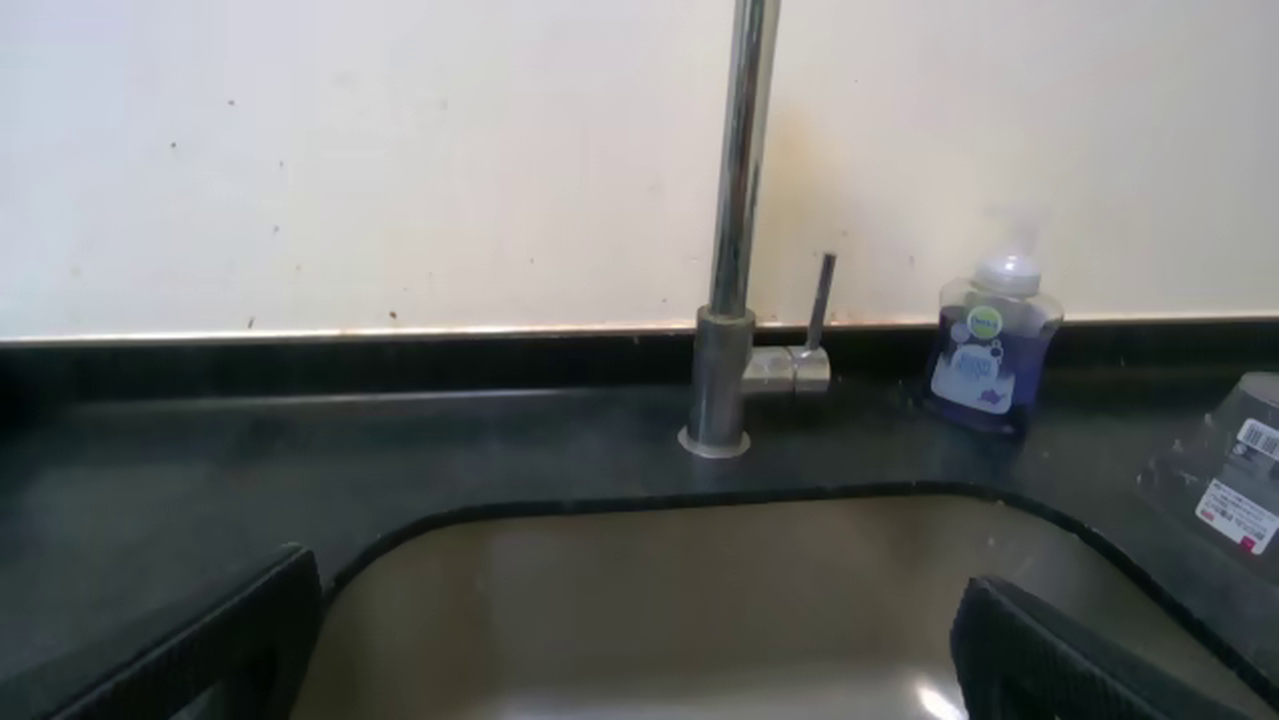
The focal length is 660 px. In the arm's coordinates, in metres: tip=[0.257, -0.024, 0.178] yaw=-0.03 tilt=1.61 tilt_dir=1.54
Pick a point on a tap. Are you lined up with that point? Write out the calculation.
Tap: at (738, 239)
Spot straight below the gripper: below the picture
Gap right in the picture ≈ 0.052 m
Gap up in the picture ≈ 0.301 m
Picture right, in the arm's axes = (cos(yaw), sin(yaw)) = (cos(-0.03), sin(-0.03)) = (1.000, -0.030)
Picture up, in the arm's axes = (-sin(yaw), cos(yaw)) = (0.030, 1.000)
Move = gap right × picture right + gap up × picture up = 0.052 × (1.000, -0.030) + 0.301 × (0.030, 1.000) = (0.061, 0.299) m
Target = tip + move = (0.257, -0.024) + (0.061, 0.299) = (0.318, 0.275) m
Length of the move = √(0.061² + 0.299²) = 0.305 m
Lined up (within 0.02 m)? 0.305 ≥ 0.02, so no
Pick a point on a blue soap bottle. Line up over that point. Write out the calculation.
Blue soap bottle: at (994, 345)
Spot straight below the gripper: below the picture
Gap right in the picture ≈ 0.239 m
Gap up in the picture ≈ 0.345 m
Picture right, in the arm's axes = (cos(yaw), sin(yaw)) = (cos(-0.03), sin(-0.03)) = (1.000, -0.030)
Picture up, in the arm's axes = (-sin(yaw), cos(yaw)) = (0.030, 1.000)
Move = gap right × picture right + gap up × picture up = 0.239 × (1.000, -0.030) + 0.345 × (0.030, 1.000) = (0.249, 0.338) m
Target = tip + move = (0.257, -0.024) + (0.249, 0.338) = (0.506, 0.314) m
Length of the move = √(0.249² + 0.338²) = 0.420 m
Lined up before the move (within 0.02 m)? 0.420 ≥ 0.02, so no
